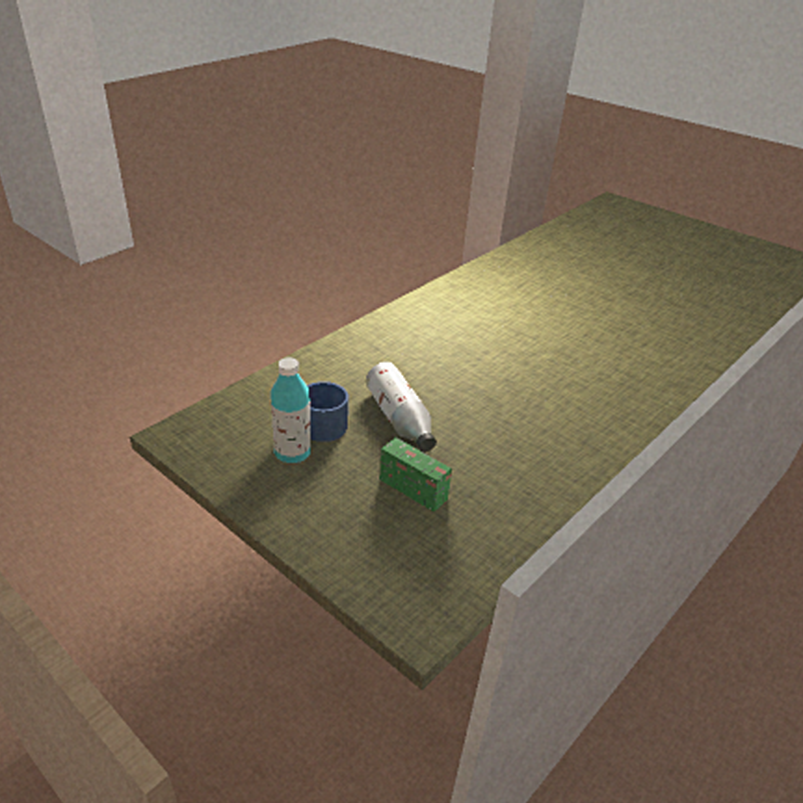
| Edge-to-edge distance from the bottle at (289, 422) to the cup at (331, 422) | 1.2 cm |
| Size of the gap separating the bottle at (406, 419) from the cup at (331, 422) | 6.0 cm |
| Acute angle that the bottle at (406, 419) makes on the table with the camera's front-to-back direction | 26° |
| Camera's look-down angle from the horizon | 37° |
